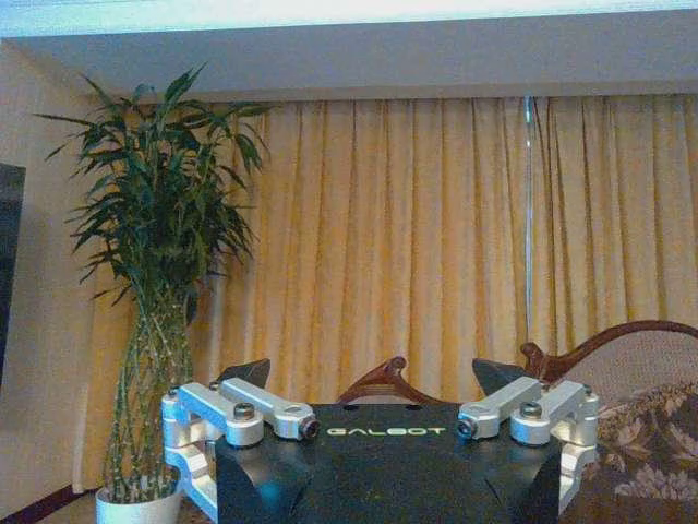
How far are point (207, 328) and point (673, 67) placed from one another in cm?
274.1

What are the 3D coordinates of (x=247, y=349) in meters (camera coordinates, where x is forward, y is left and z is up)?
(2.438, 0.591, -0.465)

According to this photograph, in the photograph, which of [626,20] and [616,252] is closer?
[626,20]

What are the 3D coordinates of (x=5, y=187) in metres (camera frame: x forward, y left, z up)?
(1.732, 1.405, 0.329)

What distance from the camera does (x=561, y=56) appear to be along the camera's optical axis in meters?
1.972

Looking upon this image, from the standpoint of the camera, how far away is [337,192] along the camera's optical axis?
2513mm

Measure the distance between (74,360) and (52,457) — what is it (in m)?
0.509

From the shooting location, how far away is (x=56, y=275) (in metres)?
2.272

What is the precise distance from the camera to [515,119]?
8.066 ft

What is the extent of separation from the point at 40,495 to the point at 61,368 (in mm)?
639

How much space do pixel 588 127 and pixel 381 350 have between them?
1.745 meters

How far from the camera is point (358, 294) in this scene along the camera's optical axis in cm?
243.3

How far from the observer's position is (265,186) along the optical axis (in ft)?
8.388

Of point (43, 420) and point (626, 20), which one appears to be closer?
point (626, 20)

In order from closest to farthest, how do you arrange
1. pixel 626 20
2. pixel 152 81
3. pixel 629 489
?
1. pixel 629 489
2. pixel 626 20
3. pixel 152 81

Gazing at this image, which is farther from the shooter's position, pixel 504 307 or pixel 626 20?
pixel 504 307

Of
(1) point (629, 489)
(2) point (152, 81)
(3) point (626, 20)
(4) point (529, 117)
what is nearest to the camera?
(1) point (629, 489)

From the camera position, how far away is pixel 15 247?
1734mm

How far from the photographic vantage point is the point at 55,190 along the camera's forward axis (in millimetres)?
2250

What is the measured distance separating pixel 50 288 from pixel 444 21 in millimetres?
2310

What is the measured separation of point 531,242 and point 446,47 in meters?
1.111

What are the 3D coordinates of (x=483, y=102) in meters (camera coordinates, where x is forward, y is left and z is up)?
(2.502, -0.776, 0.971)

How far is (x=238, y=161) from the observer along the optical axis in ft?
8.498
